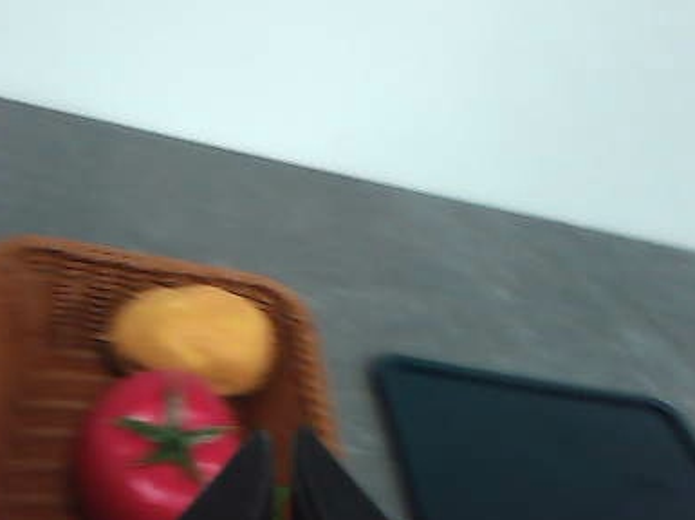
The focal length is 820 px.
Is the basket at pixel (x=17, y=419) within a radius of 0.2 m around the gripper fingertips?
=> no
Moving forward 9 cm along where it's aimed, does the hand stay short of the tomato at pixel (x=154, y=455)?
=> yes
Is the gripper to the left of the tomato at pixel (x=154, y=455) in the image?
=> no
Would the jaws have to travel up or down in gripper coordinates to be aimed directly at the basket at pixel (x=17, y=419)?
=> down
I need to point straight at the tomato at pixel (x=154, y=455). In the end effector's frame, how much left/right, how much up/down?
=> 0.058 m left and 0.140 m down
